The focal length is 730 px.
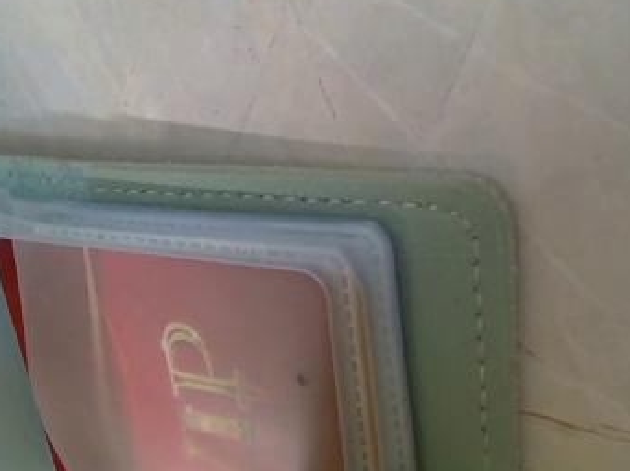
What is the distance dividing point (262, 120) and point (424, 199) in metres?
0.023

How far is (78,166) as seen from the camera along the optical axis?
4.23 inches

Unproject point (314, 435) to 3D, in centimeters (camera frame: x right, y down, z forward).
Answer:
(0.0, 2.4, 8.5)

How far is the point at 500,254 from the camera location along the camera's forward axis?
7.3cm

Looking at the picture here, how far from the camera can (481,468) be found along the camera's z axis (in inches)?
3.20

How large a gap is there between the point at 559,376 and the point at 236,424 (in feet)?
0.134

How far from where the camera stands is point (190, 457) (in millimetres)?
100

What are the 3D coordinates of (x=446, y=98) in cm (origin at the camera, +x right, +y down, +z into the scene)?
(1.3, -1.3, 7.2)

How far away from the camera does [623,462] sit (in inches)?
2.89

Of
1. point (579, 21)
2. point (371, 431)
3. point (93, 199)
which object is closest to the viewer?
point (579, 21)

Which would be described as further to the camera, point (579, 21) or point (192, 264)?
point (192, 264)

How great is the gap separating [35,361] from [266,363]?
47 mm

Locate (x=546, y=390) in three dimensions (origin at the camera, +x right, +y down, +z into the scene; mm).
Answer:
(25, 17, 76)

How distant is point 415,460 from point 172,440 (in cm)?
3.5

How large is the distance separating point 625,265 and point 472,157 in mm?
18

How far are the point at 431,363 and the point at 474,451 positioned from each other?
0.039 feet

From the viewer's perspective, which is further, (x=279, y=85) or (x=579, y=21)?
(x=279, y=85)

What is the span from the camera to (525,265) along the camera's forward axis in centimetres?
7.2

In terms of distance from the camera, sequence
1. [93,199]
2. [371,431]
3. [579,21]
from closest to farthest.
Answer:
[579,21] → [371,431] → [93,199]

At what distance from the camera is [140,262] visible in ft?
0.304

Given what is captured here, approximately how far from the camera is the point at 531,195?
0.070 metres

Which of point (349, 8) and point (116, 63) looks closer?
point (349, 8)

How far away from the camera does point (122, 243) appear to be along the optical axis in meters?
0.094
